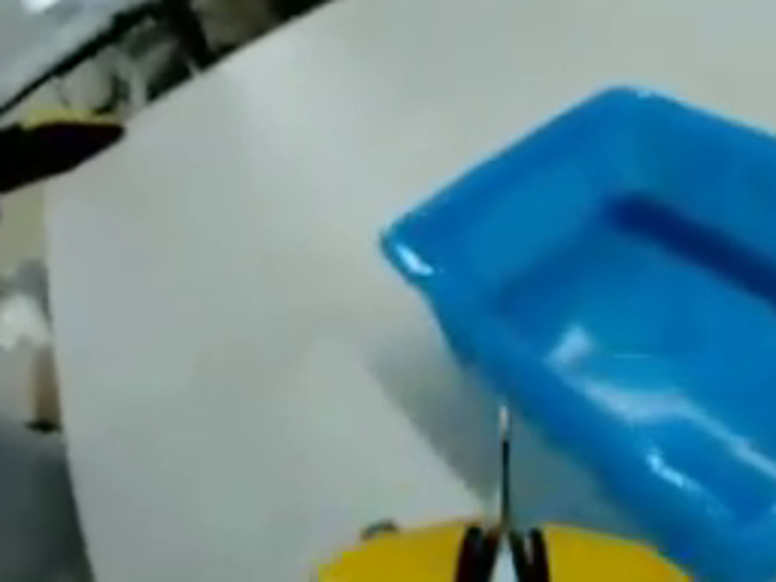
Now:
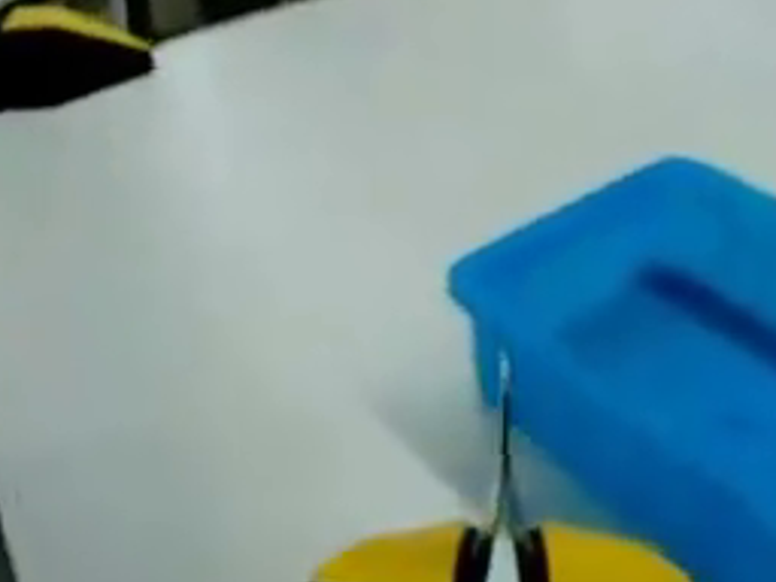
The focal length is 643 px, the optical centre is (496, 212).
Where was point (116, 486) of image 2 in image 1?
[162, 454]
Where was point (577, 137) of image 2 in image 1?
[573, 83]
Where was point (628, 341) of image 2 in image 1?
[588, 274]
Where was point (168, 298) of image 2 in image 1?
[209, 295]
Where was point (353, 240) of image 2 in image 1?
[360, 218]
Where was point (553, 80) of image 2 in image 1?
[559, 30]
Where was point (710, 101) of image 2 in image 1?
[711, 21]
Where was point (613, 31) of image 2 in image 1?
out of view
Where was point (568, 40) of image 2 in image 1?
out of view
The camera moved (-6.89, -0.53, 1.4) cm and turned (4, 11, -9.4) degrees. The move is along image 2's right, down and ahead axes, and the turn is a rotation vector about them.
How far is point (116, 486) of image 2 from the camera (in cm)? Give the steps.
Same point in image 1: (162, 454)
Lens distortion: too large to triangulate
Depth by eye ≈ 18.2 cm
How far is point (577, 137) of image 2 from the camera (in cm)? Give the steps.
Same point in image 1: (573, 83)
Lens distortion: small
With the camera's turn undone = (573, 83) rotated by (-4, -11, 9.4) degrees = (465, 134)
Disparity in x = 465 - 577 = -112 px
Pixels from centre = 465 - 496 = -31 px
Depth = (focal length × move right - pixels from centre × move ahead) / disparity = (643 × (-6.89) - (-31) × 1.4) / (-112) = (-4430.27 - (-43.4)) / (-112) = -4386.87 / (-112) = 39.2 cm
